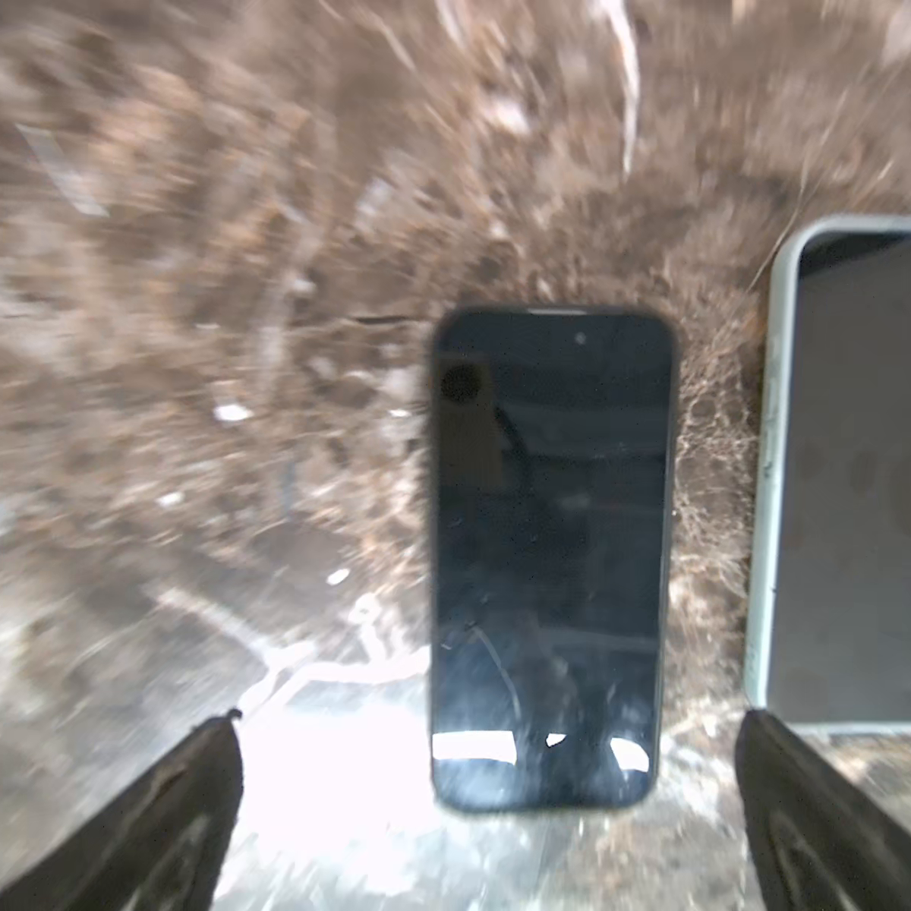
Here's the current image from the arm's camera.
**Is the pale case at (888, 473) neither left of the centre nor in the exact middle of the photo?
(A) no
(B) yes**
B

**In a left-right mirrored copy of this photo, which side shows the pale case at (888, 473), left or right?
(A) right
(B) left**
B

